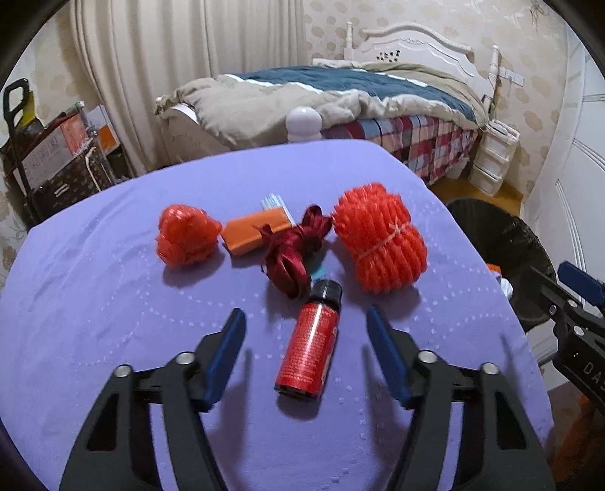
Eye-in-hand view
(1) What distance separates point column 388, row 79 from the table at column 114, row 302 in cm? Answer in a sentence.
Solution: The Euclidean distance from point column 388, row 79 to the table at column 114, row 302 measures 150.5 cm.
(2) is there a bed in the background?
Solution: yes, there is
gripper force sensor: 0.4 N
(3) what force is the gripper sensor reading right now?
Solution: 0.4 N
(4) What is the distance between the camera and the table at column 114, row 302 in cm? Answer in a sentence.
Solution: The estimated depth of the table at column 114, row 302 from the camera is 14.6 cm.
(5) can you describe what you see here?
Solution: a gripper is reaching over a purple-covered table with a few red and orange items on it, in a bedroom with curtains and patterned wallpaper.
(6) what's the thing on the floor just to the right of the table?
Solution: a black bin
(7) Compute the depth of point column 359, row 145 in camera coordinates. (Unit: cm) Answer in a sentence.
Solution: The distance from the camera to point column 359, row 145 comes out to 31.5 cm.
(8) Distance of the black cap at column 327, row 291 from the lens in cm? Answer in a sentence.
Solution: The camera sees the black cap at column 327, row 291 at a depth of 13.3 cm.
